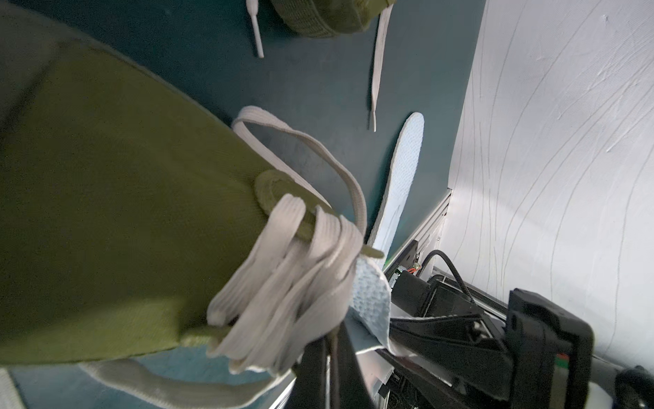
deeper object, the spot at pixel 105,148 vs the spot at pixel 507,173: The spot at pixel 507,173
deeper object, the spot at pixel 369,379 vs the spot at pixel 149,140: The spot at pixel 369,379
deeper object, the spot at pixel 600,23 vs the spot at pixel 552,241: The spot at pixel 552,241
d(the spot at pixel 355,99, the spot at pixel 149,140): 0.171 meters
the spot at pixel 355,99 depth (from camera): 0.217 meters
